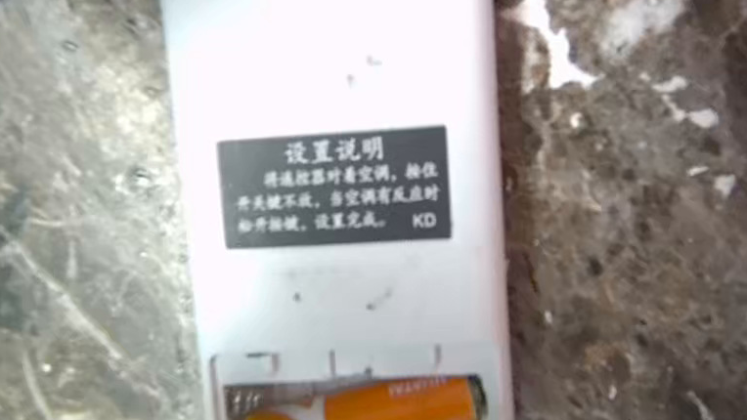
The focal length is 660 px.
Operator: With respect to the label near 323,189, does the orange battery near 375,416 appear down or up in the frame?
Robot: down
Operator: Does the label near 323,189 measure wider than 40mm?
Robot: No.
